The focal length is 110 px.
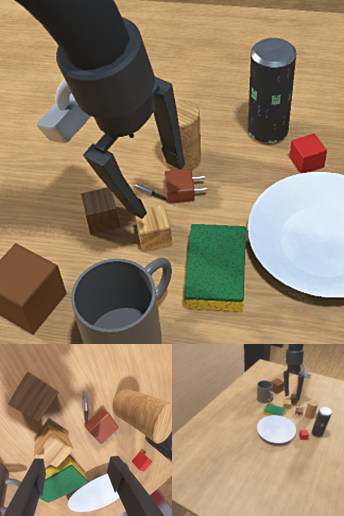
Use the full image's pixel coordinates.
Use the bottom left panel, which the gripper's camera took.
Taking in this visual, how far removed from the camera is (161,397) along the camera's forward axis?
0.672 feet

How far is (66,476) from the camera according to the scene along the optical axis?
6.53 inches

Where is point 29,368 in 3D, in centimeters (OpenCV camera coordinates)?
(-6.2, -7.2, 10.7)

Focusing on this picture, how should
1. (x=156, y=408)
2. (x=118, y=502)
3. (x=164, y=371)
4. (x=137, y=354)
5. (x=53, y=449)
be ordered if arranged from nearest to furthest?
(x=156, y=408)
(x=53, y=449)
(x=137, y=354)
(x=164, y=371)
(x=118, y=502)

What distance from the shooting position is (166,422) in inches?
4.14

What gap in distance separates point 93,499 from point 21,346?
355 millimetres

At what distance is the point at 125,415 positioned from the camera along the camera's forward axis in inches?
5.70

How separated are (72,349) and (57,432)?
0.354ft

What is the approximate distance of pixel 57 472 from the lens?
6.38 inches

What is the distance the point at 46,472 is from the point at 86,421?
4.11 inches

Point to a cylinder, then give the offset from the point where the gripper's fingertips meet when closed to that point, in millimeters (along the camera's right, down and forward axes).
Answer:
(146, 414), offset (72, -52, 5)

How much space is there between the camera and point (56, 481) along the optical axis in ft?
0.543

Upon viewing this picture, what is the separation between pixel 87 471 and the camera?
217 millimetres

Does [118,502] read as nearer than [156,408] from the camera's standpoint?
No

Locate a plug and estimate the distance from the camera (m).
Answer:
[85,405], 0.145 m

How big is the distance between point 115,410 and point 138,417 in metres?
0.051

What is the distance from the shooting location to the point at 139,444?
9.42 inches

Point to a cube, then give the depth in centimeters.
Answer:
(52, 446), 12.3 centimeters

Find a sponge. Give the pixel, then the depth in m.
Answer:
(62,480), 0.169 m

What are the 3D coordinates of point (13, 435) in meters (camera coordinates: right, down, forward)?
(-0.098, 0.008, 0.134)

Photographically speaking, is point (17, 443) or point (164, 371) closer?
point (17, 443)

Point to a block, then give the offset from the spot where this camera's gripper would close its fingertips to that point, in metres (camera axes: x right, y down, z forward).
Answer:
[33,396], offset (-0.039, -0.065, -0.014)
